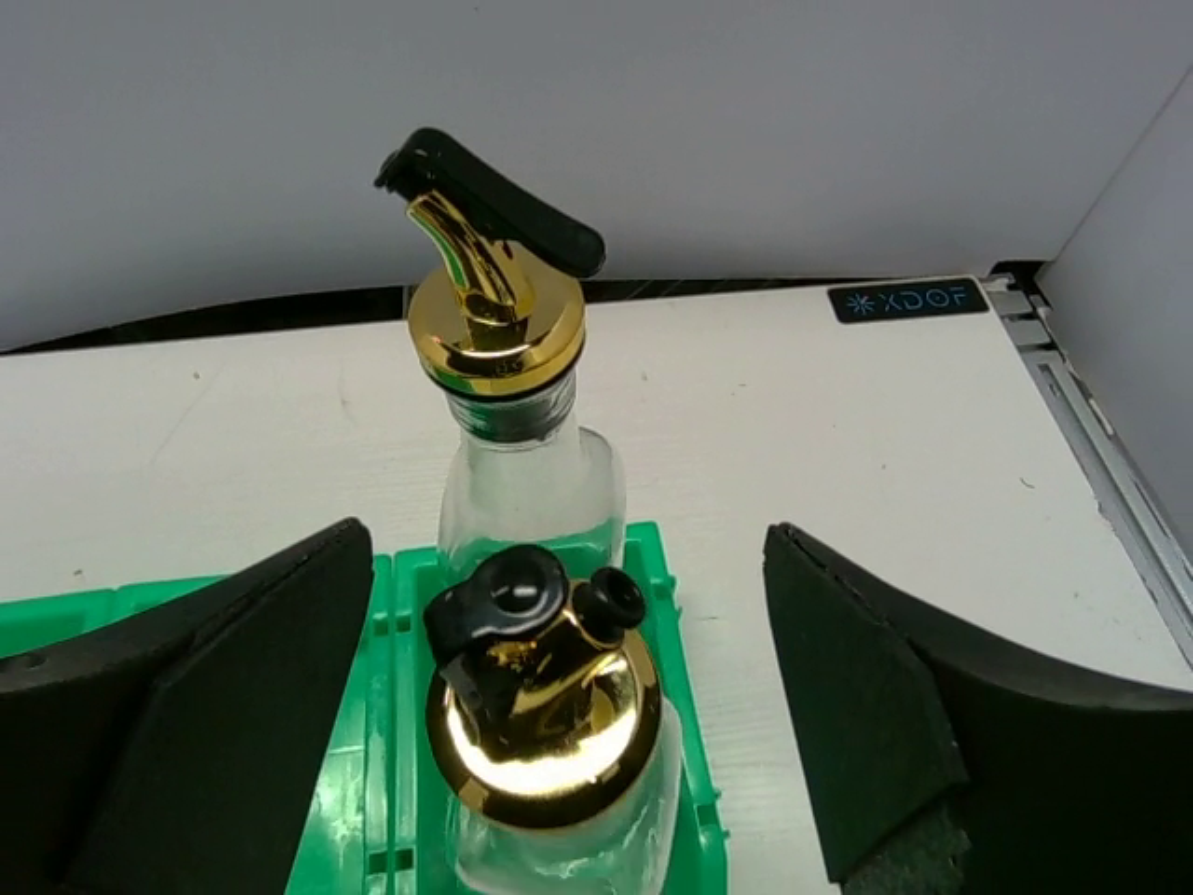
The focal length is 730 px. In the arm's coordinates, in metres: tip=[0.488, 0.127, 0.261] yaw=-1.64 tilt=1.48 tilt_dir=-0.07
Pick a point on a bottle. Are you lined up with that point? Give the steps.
Bottle: pixel (494, 317)
Where the gripper would land, going straight down: (596, 776)
Offset right in the picture ~ -0.012 m
Offset up in the picture ~ 0.030 m
Picture right, in the arm's axes = (cos(yaw), sin(yaw)) = (cos(-1.64), sin(-1.64)) = (-0.069, -0.998)
Picture up, in the arm's axes = (-sin(yaw), cos(yaw)) = (0.998, -0.069)
Move = offset right * picture right + offset up * picture up = -0.012 * (-0.069, -0.998) + 0.030 * (0.998, -0.069) = (0.031, 0.010) m
New position = tip + move = (0.488, 0.127) + (0.031, 0.010) = (0.519, 0.137) m
Distance to move = sqrt(0.031**2 + 0.010**2) = 0.033 m
Lined up (within 0.02 m)? 0.033 >= 0.02, so no
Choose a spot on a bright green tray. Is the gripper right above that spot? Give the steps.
Bright green tray: pixel (379, 806)
Where the gripper would land, going straight down: (596, 776)
Offset right in the picture ~ -0.079 m
Offset up in the picture ~ -0.026 m
Picture right, in the arm's axes = (cos(yaw), sin(yaw)) = (cos(-1.64), sin(-1.64)) = (-0.069, -0.998)
Picture up, in the arm's axes = (-sin(yaw), cos(yaw)) = (0.998, -0.069)
Move = offset right * picture right + offset up * picture up = -0.079 * (-0.069, -0.998) + (-0.026) * (0.998, -0.069) = (-0.020, 0.081) m
New position = tip + move = (0.488, 0.127) + (-0.020, 0.081) = (0.468, 0.208) m
Distance to move = sqrt((-0.020)**2 + 0.081**2) = 0.083 m
Lined up (within 0.02 m)? 0.083 >= 0.02, so no
